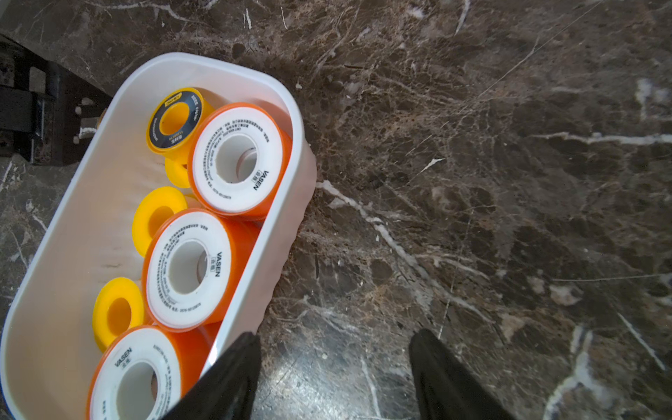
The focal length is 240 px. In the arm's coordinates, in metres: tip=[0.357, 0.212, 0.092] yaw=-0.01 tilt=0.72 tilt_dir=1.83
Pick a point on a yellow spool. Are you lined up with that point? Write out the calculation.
Yellow spool: at (183, 108)
Spot straight below the gripper: (360, 309)
Offset right in the picture ≈ -0.135 m
Offset up in the picture ≈ 0.142 m
Picture right, in the arm's axes = (cos(yaw), sin(yaw)) = (cos(-0.01), sin(-0.01)) = (1.000, -0.010)
Picture up, in the arm's axes = (-sin(yaw), cos(yaw)) = (0.010, 1.000)
Move = offset right · picture right + offset up · picture up = -0.135 · (1.000, -0.010) + 0.142 · (0.010, 1.000) = (-0.134, 0.143) m
Goal = tip + move = (0.357, 0.212) + (-0.134, 0.143) = (0.223, 0.355) m
Length of the move = √((-0.134)² + 0.143²) = 0.196 m
Lined up (within 0.02 m)? 0.196 ≥ 0.02, so no
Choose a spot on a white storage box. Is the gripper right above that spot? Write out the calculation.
White storage box: at (89, 254)
Spot straight below the gripper: (360, 309)
Offset right in the picture ≈ -0.214 m
Offset up in the picture ≈ 0.034 m
Picture right, in the arm's axes = (cos(yaw), sin(yaw)) = (cos(-0.01), sin(-0.01)) = (1.000, -0.010)
Picture up, in the arm's axes = (-sin(yaw), cos(yaw)) = (0.010, 1.000)
Move = offset right · picture right + offset up · picture up = -0.214 · (1.000, -0.010) + 0.034 · (0.010, 1.000) = (-0.214, 0.036) m
Goal = tip + move = (0.357, 0.212) + (-0.214, 0.036) = (0.143, 0.248) m
Length of the move = √((-0.214)² + 0.036²) = 0.217 m
Lined up (within 0.02 m)? 0.217 ≥ 0.02, so no
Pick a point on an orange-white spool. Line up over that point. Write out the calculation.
Orange-white spool: at (150, 355)
Spot straight below the gripper: (360, 309)
Offset right in the picture ≈ -0.129 m
Offset up in the picture ≈ -0.024 m
Picture right, in the arm's axes = (cos(yaw), sin(yaw)) = (cos(-0.01), sin(-0.01)) = (1.000, -0.010)
Picture up, in the arm's axes = (-sin(yaw), cos(yaw)) = (0.010, 1.000)
Move = offset right · picture right + offset up · picture up = -0.129 · (1.000, -0.010) + (-0.024) · (0.010, 1.000) = (-0.129, -0.023) m
Goal = tip + move = (0.357, 0.212) + (-0.129, -0.023) = (0.228, 0.189) m
Length of the move = √((-0.129)² + (-0.023)²) = 0.131 m
Already lined up (within 0.02 m)? 0.131 ≥ 0.02, so no
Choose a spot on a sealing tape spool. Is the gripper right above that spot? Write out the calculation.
Sealing tape spool: at (239, 158)
Spot straight below the gripper: (360, 309)
Offset right in the picture ≈ -0.079 m
Offset up in the picture ≈ 0.096 m
Picture right, in the arm's axes = (cos(yaw), sin(yaw)) = (cos(-0.01), sin(-0.01)) = (1.000, -0.010)
Picture up, in the arm's axes = (-sin(yaw), cos(yaw)) = (0.010, 1.000)
Move = offset right · picture right + offset up · picture up = -0.079 · (1.000, -0.010) + 0.096 · (0.010, 1.000) = (-0.078, 0.097) m
Goal = tip + move = (0.357, 0.212) + (-0.078, 0.097) = (0.279, 0.309) m
Length of the move = √((-0.078)² + 0.097²) = 0.124 m
Lined up (within 0.02 m)? 0.124 ≥ 0.02, so no
